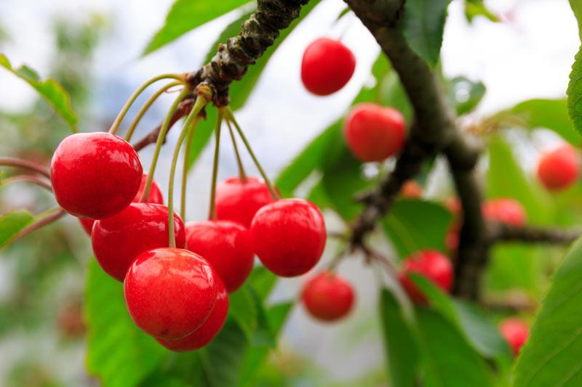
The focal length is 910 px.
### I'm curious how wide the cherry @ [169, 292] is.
Somewhere near 2.1 cm.

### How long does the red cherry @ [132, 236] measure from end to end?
Roughly 2.2 cm at its longest.

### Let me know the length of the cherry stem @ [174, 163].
Roughly 3.8 cm at its longest.

